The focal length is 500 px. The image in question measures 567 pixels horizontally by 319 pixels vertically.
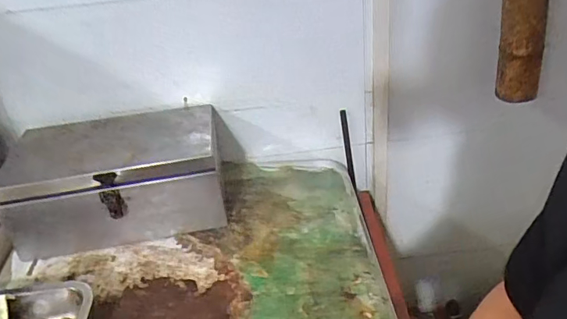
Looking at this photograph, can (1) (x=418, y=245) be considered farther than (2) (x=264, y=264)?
Yes

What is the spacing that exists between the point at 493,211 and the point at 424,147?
0.803 ft

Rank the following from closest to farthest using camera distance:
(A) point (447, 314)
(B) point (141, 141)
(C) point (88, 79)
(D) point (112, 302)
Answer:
(D) point (112, 302) → (B) point (141, 141) → (C) point (88, 79) → (A) point (447, 314)

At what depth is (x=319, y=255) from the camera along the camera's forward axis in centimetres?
69.1

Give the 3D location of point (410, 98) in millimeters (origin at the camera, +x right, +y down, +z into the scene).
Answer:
(241, -116, 932)

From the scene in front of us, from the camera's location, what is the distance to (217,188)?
0.72 metres

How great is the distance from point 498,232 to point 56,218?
87.1 centimetres

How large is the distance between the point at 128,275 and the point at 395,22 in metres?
0.56

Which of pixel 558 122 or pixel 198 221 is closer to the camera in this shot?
pixel 198 221

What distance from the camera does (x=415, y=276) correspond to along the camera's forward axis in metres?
1.14

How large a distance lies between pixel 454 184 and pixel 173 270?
0.60 metres

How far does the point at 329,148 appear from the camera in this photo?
91.6cm

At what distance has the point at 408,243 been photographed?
106.7cm

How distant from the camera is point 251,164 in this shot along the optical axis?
902 millimetres

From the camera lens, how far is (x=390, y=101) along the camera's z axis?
0.91 meters

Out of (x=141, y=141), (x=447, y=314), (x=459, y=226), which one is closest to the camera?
(x=141, y=141)

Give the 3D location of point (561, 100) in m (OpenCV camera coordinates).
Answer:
(0.500, -0.107, 0.872)

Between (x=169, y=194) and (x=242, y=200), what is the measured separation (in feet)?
0.47

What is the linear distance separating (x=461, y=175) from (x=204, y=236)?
21.43 inches

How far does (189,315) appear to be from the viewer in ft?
2.06

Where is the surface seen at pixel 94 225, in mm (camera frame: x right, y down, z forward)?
(-268, 95, 718)

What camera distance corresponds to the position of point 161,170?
0.68 m

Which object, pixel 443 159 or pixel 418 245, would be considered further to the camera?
pixel 418 245
